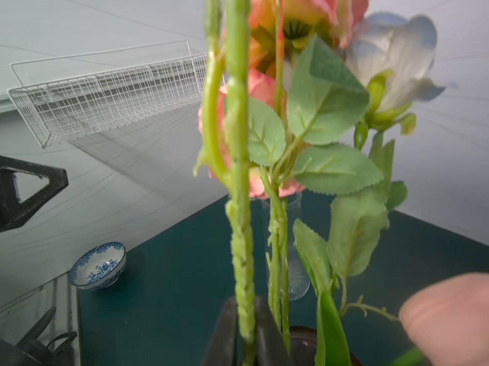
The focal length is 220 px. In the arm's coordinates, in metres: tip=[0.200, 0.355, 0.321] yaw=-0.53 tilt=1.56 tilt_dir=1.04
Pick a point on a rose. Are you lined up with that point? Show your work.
Rose: at (473, 319)
Where the gripper would land, going straight down: (242, 309)
Gap right in the picture ≈ 0.088 m
Gap up in the picture ≈ -0.010 m
Picture right, in the arm's axes = (cos(yaw), sin(yaw)) = (cos(-0.53), sin(-0.53)) = (0.863, -0.506)
Picture up, in the arm's axes = (-sin(yaw), cos(yaw)) = (0.506, 0.863)
Move = gap right * picture right + gap up * picture up = 0.088 * (0.863, -0.506) + (-0.010) * (0.506, 0.863) = (0.071, -0.053) m
New position = tip + move = (0.200, 0.355) + (0.071, -0.053) = (0.271, 0.302) m
Length of the move = sqrt(0.071^2 + (-0.053)^2) = 0.089 m
Lined up (within 0.02 m)? 0.089 >= 0.02, so no
